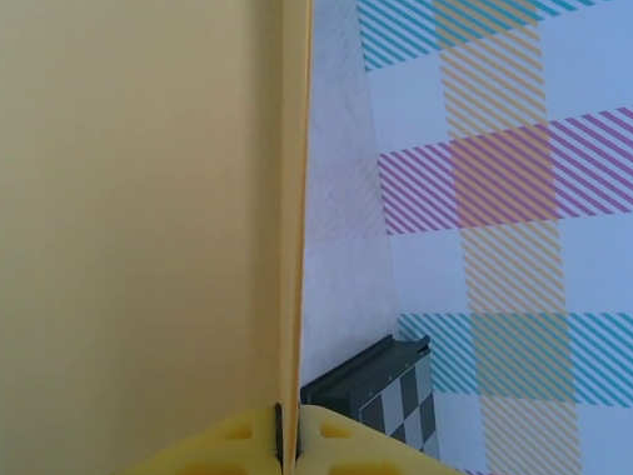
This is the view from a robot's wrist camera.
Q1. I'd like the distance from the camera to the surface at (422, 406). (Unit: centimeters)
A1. Roughly 48.3 cm

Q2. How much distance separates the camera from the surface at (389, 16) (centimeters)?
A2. Roughly 51.0 cm

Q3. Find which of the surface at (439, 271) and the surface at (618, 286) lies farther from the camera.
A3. The surface at (439, 271)

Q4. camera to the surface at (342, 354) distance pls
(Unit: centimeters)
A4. Roughly 43.6 cm

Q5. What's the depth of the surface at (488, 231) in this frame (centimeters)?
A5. Roughly 49.2 cm

